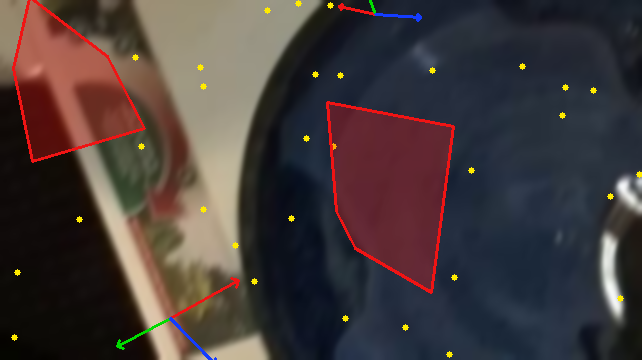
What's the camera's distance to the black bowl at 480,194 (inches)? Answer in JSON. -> {"answer_in": 11.8}
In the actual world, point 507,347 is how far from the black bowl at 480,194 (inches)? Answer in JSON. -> {"answer_in": 2.1}
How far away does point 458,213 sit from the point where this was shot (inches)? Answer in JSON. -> {"answer_in": 11.8}
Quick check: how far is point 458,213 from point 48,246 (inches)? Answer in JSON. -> {"answer_in": 37.9}
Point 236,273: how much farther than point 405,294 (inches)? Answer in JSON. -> {"answer_in": 7.9}
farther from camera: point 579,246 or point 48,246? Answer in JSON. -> {"answer": "point 48,246"}
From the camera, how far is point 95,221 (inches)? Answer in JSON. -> {"answer_in": 46.2}
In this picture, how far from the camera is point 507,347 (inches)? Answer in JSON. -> {"answer_in": 11.8}
